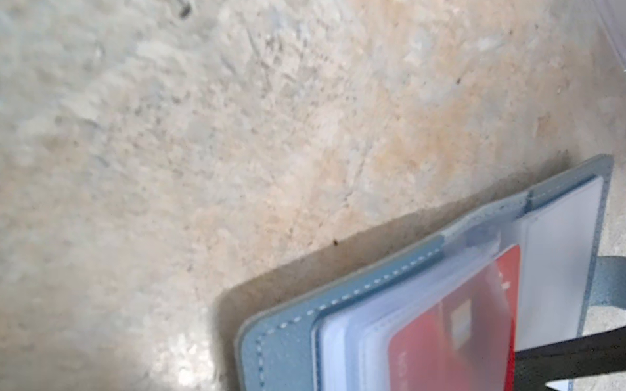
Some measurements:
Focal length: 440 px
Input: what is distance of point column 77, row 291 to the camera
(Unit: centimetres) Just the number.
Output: 6.1
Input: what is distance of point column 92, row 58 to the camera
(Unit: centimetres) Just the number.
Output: 6.1
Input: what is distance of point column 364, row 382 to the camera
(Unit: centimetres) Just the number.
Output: 9.0
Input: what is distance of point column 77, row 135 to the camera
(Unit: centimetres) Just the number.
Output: 6.0
